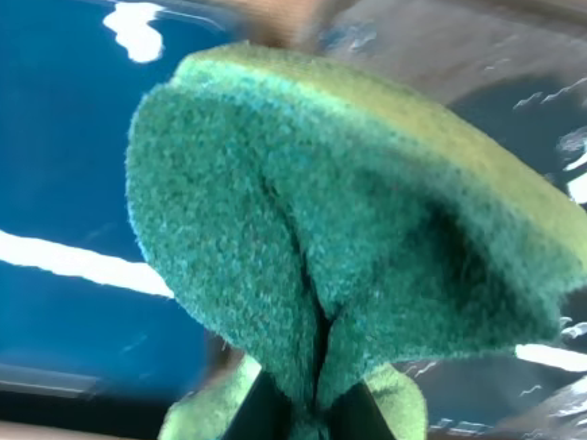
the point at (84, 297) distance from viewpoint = 0.287 meters
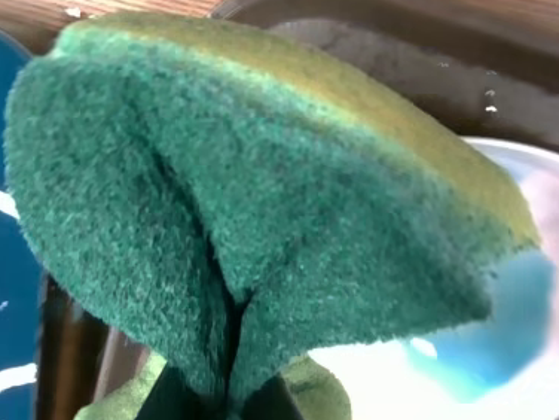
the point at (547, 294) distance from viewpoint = 0.191 meters
